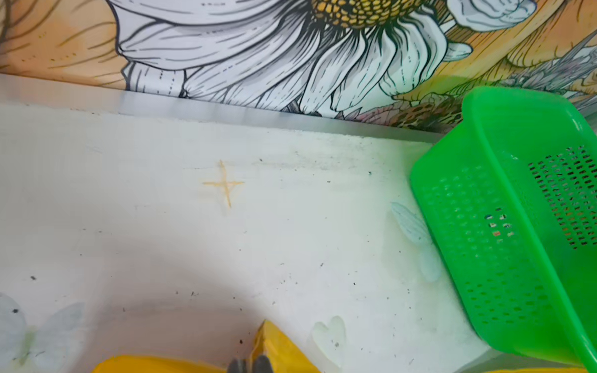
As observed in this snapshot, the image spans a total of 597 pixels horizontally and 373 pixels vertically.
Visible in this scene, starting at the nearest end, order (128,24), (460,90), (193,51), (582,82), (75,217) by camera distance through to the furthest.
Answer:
(75,217) → (128,24) → (193,51) → (460,90) → (582,82)

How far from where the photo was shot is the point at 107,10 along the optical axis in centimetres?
18.7

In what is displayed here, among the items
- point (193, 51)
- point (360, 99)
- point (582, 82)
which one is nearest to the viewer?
point (193, 51)

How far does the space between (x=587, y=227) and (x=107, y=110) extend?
0.65 metres

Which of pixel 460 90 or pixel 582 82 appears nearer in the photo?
pixel 460 90

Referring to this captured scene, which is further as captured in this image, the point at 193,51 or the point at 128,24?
the point at 193,51

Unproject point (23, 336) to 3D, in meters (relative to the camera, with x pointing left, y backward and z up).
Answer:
(0.135, -0.147, -0.069)

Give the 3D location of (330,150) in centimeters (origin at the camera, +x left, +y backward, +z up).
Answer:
(-2.8, -34.1, 3.3)

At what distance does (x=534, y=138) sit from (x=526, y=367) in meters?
0.32

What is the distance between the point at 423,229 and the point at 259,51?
0.25 metres

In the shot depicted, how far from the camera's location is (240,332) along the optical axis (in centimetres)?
21.7

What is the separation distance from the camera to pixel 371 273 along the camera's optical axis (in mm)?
313

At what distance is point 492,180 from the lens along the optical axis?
12.29 inches

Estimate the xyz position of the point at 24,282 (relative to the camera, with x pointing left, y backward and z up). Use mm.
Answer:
(141, -155, -46)

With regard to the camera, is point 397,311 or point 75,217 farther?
point 397,311

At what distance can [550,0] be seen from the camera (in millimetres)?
318

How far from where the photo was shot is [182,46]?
229mm

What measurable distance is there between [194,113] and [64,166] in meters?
0.11

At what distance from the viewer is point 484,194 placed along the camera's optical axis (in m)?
0.32

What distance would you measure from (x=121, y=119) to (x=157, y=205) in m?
0.06

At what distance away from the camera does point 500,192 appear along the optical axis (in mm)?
302

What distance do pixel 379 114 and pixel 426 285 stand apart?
0.19 metres

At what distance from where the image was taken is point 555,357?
31.6 centimetres
